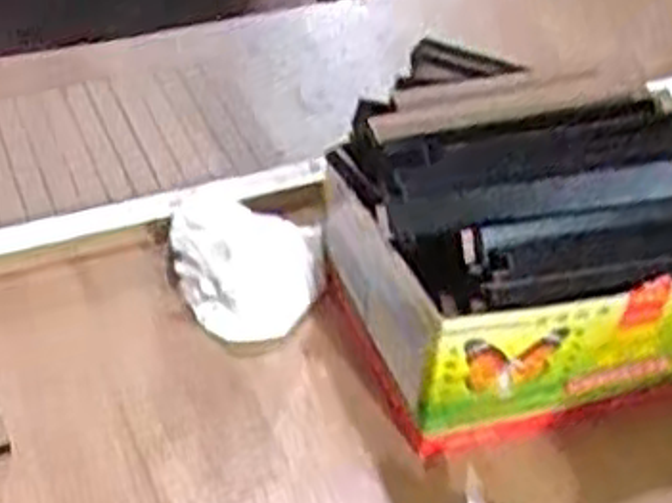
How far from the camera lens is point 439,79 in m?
0.74

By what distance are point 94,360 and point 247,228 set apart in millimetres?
154

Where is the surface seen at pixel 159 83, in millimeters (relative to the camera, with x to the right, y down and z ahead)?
(-155, -148, 958)

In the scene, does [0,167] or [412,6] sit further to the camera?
[412,6]

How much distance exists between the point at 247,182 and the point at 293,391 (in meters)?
0.19

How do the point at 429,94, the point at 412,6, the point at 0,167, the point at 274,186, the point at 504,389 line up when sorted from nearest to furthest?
the point at 504,389
the point at 429,94
the point at 274,186
the point at 0,167
the point at 412,6

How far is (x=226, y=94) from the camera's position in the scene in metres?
0.98

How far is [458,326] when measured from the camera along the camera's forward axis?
0.60 m

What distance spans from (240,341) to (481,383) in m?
0.18

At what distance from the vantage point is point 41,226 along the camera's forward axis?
2.543 feet

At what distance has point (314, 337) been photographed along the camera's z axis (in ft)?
2.44

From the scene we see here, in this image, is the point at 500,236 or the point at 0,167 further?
the point at 0,167

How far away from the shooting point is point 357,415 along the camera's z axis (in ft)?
2.27

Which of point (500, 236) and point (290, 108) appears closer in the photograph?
point (500, 236)

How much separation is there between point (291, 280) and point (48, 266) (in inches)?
6.77

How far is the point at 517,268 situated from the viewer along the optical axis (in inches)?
24.92

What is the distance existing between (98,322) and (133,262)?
0.06 meters

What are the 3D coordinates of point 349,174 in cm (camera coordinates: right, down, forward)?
(0.8, -4.9, 70.1)

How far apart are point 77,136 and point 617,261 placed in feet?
1.75

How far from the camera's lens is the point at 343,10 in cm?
107.9

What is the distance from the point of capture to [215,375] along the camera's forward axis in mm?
707

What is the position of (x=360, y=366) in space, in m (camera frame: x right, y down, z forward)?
(0.016, 0.076, 0.726)

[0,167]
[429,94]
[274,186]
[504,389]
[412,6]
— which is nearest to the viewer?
[504,389]
